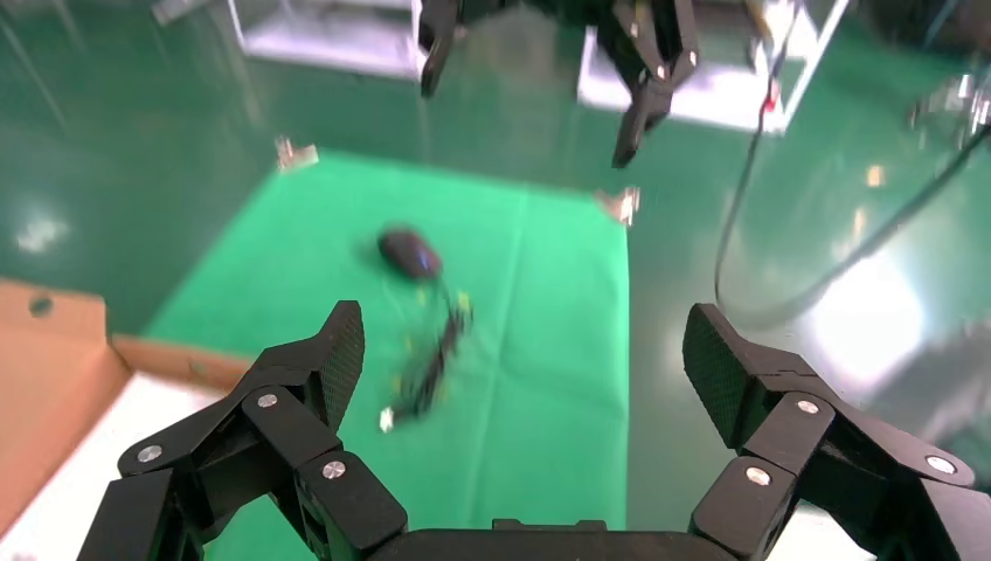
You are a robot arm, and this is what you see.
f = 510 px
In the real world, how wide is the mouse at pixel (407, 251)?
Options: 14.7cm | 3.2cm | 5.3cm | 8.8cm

5.3cm

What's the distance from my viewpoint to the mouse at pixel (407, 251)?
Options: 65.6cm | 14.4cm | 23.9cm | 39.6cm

65.6cm

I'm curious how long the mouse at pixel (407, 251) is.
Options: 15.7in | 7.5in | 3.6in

3.6in

